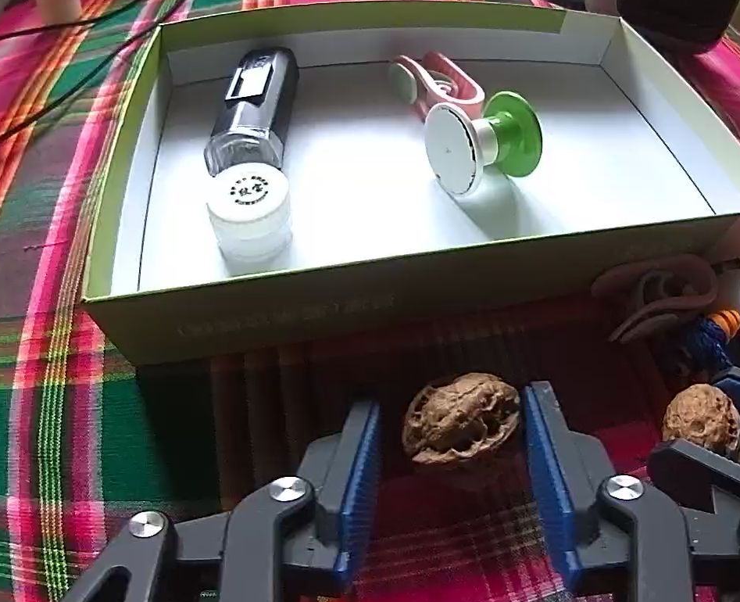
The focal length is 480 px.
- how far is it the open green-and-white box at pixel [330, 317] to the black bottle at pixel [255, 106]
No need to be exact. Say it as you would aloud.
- Nine centimetres.
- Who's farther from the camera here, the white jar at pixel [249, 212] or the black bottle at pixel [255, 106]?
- The black bottle.
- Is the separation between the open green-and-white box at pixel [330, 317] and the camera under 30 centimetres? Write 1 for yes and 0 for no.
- 1
